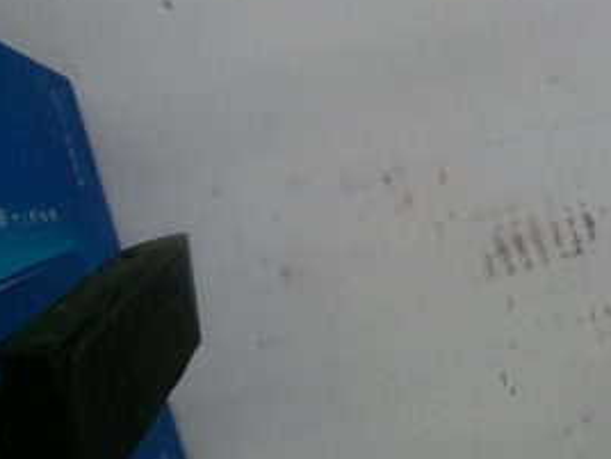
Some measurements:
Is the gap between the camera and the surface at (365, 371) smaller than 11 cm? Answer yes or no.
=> No
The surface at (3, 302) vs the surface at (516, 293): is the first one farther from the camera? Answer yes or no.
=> No
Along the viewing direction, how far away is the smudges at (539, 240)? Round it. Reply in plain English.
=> It's roughly 28 cm from the lens.
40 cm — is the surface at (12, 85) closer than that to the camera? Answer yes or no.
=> Yes
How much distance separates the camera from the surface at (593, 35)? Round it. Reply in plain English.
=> I'd estimate 27 cm.
